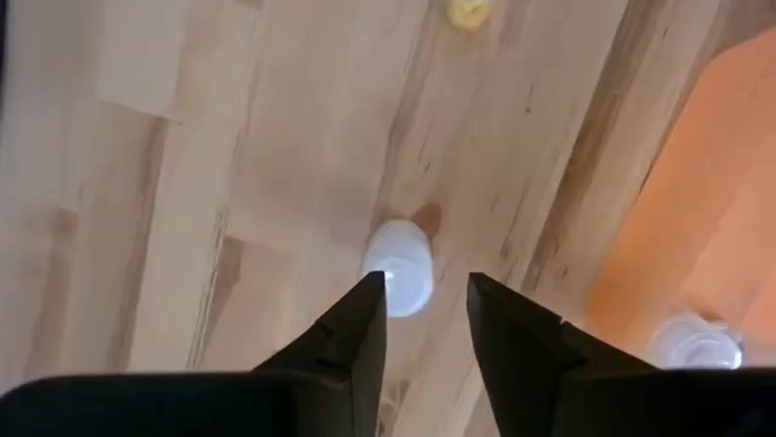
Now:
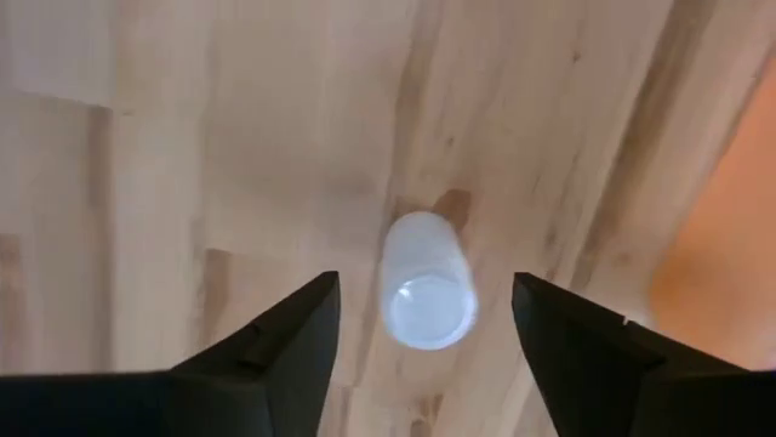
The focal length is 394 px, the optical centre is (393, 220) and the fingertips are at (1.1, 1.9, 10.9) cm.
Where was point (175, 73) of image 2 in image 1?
[221, 96]
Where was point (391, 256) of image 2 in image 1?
[374, 255]
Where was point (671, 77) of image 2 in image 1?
[601, 129]
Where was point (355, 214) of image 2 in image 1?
[349, 218]
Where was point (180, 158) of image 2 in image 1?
[216, 162]
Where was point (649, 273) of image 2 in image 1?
[584, 287]
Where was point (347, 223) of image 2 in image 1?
[342, 225]
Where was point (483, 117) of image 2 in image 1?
[454, 149]
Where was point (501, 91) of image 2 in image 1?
[469, 131]
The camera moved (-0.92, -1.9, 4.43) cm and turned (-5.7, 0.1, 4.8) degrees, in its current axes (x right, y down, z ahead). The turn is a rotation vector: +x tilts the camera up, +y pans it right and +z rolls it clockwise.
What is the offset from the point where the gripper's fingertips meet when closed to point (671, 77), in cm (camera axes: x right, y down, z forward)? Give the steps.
Match in image 1: (601, 129)
Lens distortion: small
Corrected for the turn = (601, 129) rotated by (5.7, -0.1, -4.8) degrees = (596, 69)
Disparity in x = 596 - 671 = -75 px
Pixels from centre = 596 - 393 = 203 px
Depth = (focal length * move right - pixels from centre * move ahead) / disparity = (394 * (-0.92) - 203 * 4.43) / (-75) = (-362.48 - 899.29) / (-75) = -1261.77 / (-75) = 16.8 cm
Right of the camera ~ 12.0 cm
Down from the camera ~ -6.2 cm
Offset = (right, down, depth) - fingertips = (12.0, -6.2, 16.8) - (1.1, 1.9, 10.9) = (10.9, -8.1, 5.9) cm
Is that point where the fingertips would close? no
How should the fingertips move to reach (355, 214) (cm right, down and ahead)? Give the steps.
Match in image 1: (349, 218)
Lens distortion: small
Corrected for the turn = (349, 218) rotated by (5.7, -0.1, -4.8) degrees = (346, 182)
Disparity in y = 182 - 214 = -32 px
Pixels from centre = 182 - 220 = -38 px
Depth = (focal length * move down - pixels from centre * move ahead) / disparity = (394 * (-1.9) - (-38) * 4.43) / (-32) = (-748.6 - (-168.34)) / (-32) = -580.26 / (-32) = 18.1 cm
Right of the camera = (x - centre x) * depth / focal length = (355 - 393) * 18.1 / 394 = -1.7 cm
Down from the camera = (y - centre y) * depth / focal length = (214 - 220) * 18.1 / 394 = -0.3 cm
Offset = (right, down, depth) - fingertips = (-1.7, -0.3, 18.1) - (1.1, 1.9, 10.9) = (-2.8, -2.2, 7.2) cm
Is that point where the fingertips would close? no
